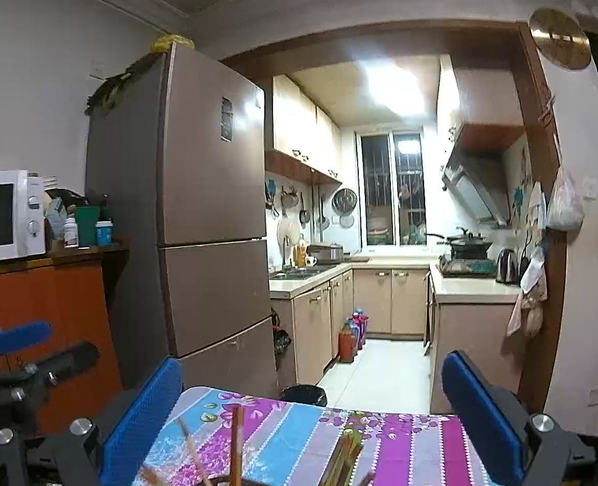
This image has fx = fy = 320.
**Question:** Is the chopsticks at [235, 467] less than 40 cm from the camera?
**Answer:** yes

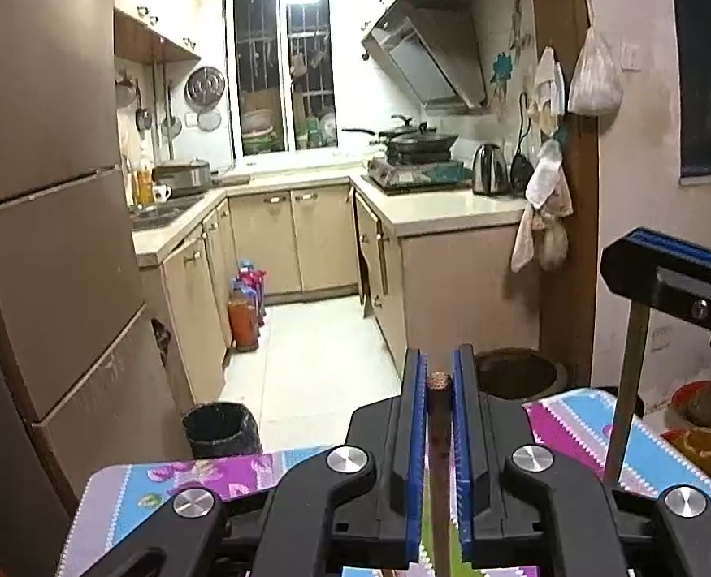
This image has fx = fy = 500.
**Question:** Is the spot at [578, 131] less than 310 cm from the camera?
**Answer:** yes

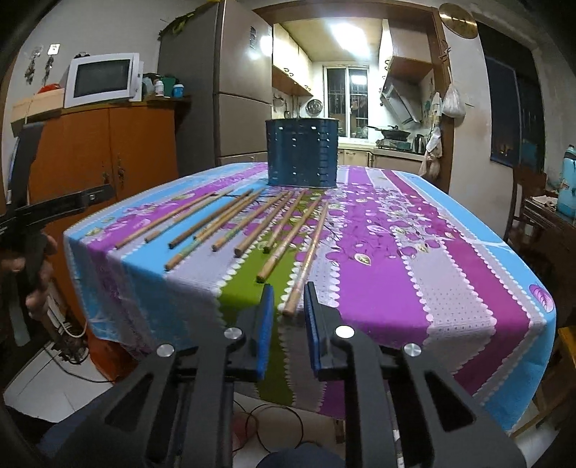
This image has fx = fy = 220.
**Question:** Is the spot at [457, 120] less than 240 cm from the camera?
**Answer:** yes

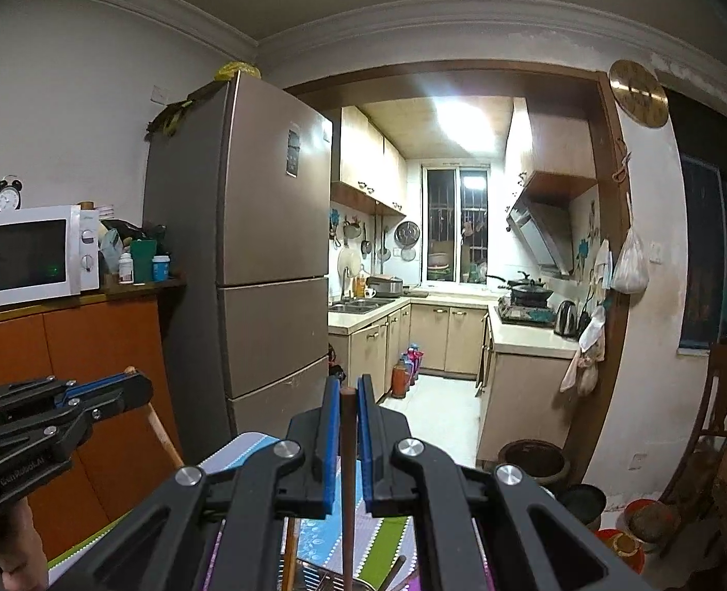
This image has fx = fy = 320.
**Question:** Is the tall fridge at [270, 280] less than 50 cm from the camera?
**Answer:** no

